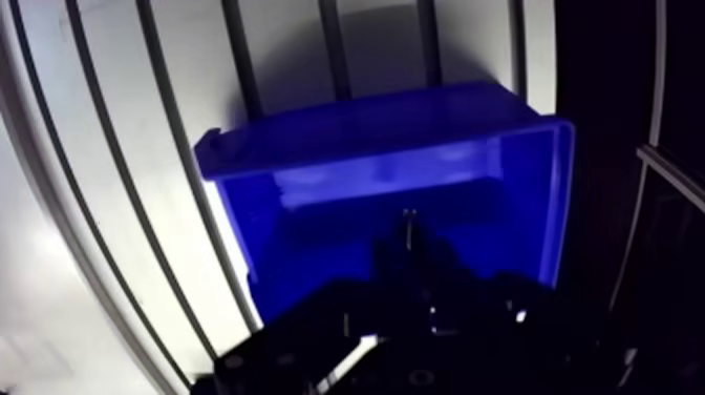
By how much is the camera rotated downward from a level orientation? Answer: 60°.
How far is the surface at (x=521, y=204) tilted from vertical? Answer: 1°.
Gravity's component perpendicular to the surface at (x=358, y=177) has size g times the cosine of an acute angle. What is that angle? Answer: 1°.
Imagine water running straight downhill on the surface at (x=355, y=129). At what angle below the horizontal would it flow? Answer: 90°.
